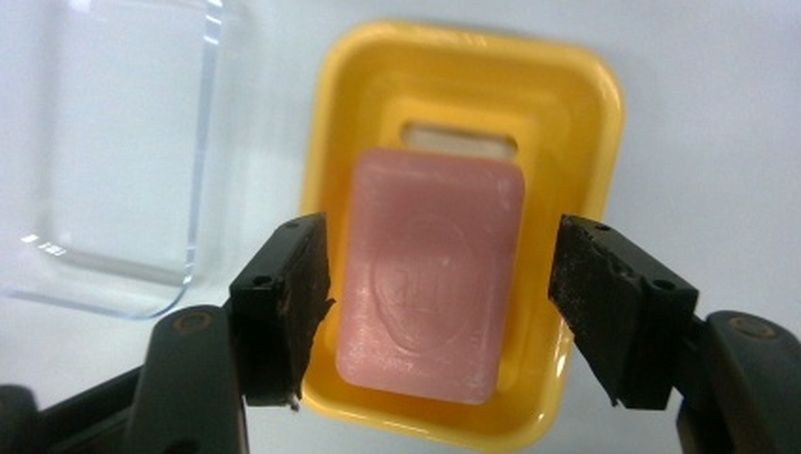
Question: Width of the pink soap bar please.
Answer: Approx. 50 mm.

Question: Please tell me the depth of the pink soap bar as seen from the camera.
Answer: Approx. 121 mm.

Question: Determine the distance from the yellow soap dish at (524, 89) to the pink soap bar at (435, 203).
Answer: Approx. 50 mm.

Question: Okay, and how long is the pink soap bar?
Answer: Approx. 75 mm.

